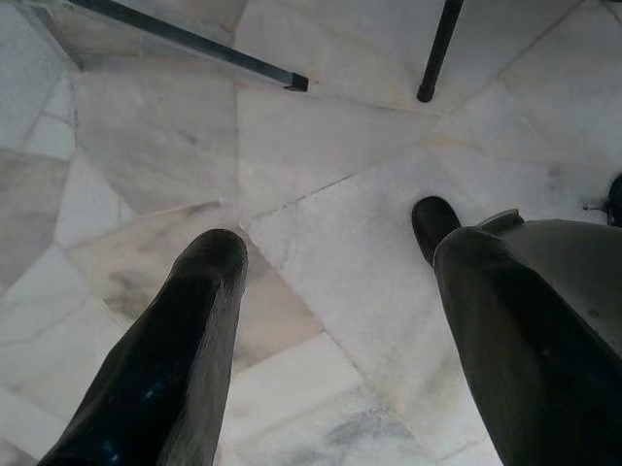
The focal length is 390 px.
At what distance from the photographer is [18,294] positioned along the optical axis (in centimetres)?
70.3

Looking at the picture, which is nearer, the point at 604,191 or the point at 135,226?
the point at 604,191

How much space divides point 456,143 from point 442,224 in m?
0.133

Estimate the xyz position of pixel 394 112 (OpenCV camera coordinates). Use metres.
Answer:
(0.123, -0.187, 0.581)

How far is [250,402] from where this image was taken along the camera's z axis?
0.652 meters

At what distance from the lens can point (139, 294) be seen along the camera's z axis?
664 mm

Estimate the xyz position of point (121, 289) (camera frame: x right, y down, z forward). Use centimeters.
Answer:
(-33.1, 9.3, 66.8)

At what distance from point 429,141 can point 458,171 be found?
0.063 meters

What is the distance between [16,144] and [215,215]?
1.264 feet

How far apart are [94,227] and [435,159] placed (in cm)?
57.7

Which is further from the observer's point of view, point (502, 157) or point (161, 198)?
point (161, 198)

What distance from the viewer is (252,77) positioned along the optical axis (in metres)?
0.604

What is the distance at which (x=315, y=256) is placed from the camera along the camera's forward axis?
2.019ft

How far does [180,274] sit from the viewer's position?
0.073m

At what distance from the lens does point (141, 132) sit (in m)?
0.635

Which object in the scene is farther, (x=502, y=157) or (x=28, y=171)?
(x=28, y=171)

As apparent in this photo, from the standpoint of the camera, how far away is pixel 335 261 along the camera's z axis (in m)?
0.611

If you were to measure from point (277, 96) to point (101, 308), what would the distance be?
47.5 centimetres

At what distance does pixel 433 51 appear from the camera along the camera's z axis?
1.622ft

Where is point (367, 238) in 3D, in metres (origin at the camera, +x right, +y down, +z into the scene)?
(0.086, 0.003, 0.602)

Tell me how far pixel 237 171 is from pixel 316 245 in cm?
17.3
